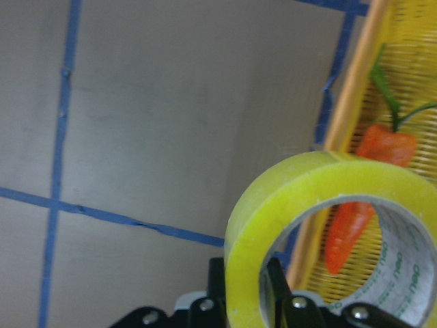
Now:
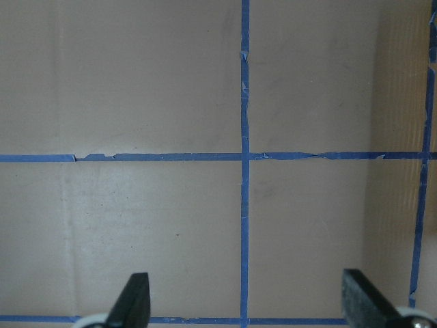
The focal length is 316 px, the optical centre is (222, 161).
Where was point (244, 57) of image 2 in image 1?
[65, 75]
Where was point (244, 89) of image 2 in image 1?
[61, 118]
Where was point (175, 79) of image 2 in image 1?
out of view
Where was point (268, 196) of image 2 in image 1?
[75, 260]
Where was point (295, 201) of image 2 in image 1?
[109, 275]
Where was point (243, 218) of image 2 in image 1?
[40, 278]
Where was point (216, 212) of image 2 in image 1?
[7, 263]
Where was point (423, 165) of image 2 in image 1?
hidden
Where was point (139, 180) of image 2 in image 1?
out of view
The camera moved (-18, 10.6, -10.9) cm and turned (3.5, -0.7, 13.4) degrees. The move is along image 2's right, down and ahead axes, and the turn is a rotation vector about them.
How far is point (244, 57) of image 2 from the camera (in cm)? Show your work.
Same point in image 1: (65, 75)
Lens distortion: small
With the camera's turn undone = (65, 75) rotated by (-3.5, 0.7, -13.4) degrees = (58, 133)
Disparity in x = 58 - 244 = -186 px
Pixels from centre = 58 - 222 = -164 px
Depth = (focal length * move right - pixels from centre * move ahead) / disparity = (316 * (-18) - (-164) * (-10.9)) / (-186) = (-5688 - 1787.6) / (-186) = -7475.6 / (-186) = 40.2 cm
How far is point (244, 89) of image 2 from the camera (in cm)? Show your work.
Same point in image 1: (61, 118)
Lens distortion: small
With the camera's turn undone = (61, 118) rotated by (-3.5, 0.7, -13.4) degrees = (63, 175)
Disparity in x = 63 - 244 = -181 px
Pixels from centre = 63 - 222 = -159 px
Depth = (focal length * move right - pixels from centre * move ahead) / disparity = (316 * (-18) - (-159) * (-10.9)) / (-181) = (-5688 - 1733.1) / (-181) = -7421.1 / (-181) = 41.0 cm
